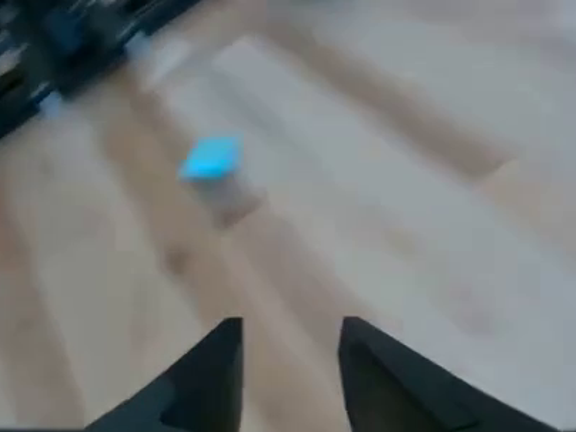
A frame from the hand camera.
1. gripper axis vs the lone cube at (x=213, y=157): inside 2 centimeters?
No.
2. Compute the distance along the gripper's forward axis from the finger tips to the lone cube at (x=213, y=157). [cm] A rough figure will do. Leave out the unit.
26
